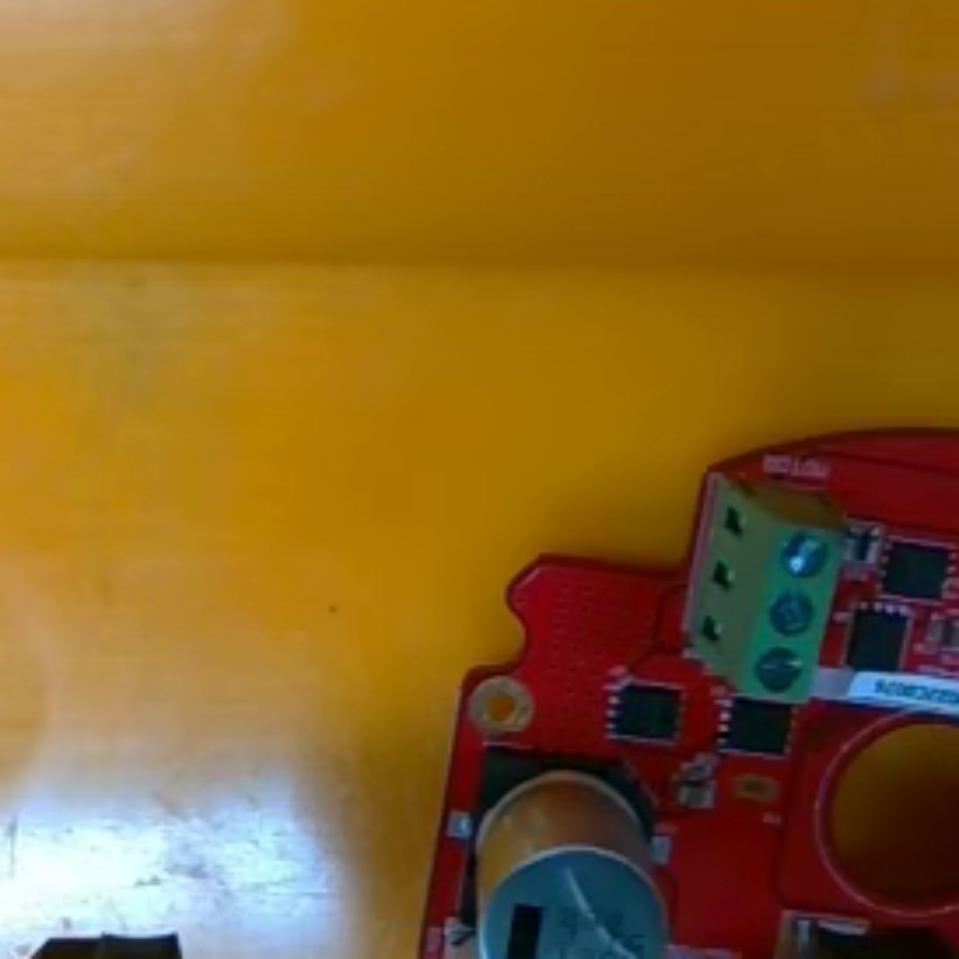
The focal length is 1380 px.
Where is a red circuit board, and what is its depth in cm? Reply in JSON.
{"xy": [740, 869], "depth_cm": 13.2}
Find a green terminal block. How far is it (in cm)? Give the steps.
Pixel: (764, 582)
Opposite edges: (742, 694), (783, 492)
Apparent span = √((783 - 742)² + (694 - 492)²) = 206 px
Actual span ≈ 1.8 cm
Depth = focal length · actual span / apparent span = 1380 · 1.8 / 206 = 12.1 cm
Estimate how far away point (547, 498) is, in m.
0.129
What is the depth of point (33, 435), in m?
0.128
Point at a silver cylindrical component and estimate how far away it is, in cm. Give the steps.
Pixel: (572, 901)
Opposite edges: (480, 914), (652, 880)
Apparent span = √((652 - 480)² + (914 - 880)²) = 175 px
Actual span ≈ 1.5 cm
Depth = focal length · actual span / apparent span = 1380 · 1.5 / 175 = 11.8 cm
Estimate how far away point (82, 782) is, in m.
0.138
